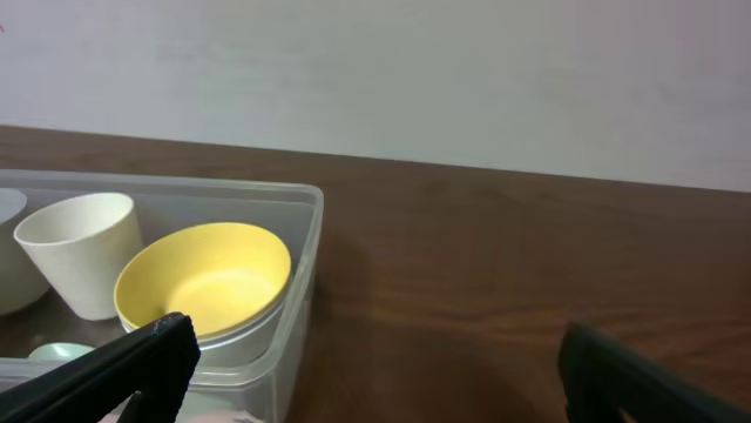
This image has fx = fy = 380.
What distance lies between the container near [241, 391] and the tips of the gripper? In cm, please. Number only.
12.7
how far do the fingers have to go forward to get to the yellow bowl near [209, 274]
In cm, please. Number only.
20.2
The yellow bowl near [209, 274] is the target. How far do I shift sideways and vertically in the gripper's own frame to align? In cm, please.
left: 14.2 / down: 11.5
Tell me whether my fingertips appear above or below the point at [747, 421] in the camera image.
above
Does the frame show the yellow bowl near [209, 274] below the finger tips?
no
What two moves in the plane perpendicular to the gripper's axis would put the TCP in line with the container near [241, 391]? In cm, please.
left: 6.6 / down: 9.0
